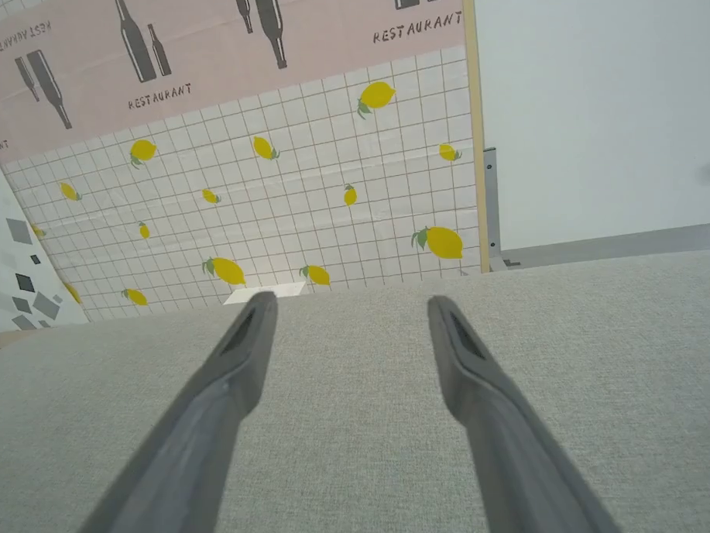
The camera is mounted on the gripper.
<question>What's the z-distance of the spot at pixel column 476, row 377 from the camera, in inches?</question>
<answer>3.2in</answer>
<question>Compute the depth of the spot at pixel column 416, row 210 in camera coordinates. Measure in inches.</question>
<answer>35.4in</answer>
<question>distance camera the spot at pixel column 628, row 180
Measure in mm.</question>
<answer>975mm</answer>
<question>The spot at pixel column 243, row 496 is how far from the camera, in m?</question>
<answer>0.229m</answer>
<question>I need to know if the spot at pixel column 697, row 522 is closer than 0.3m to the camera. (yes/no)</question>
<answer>yes</answer>
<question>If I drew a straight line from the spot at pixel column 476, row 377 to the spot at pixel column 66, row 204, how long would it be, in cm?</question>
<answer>127.9cm</answer>
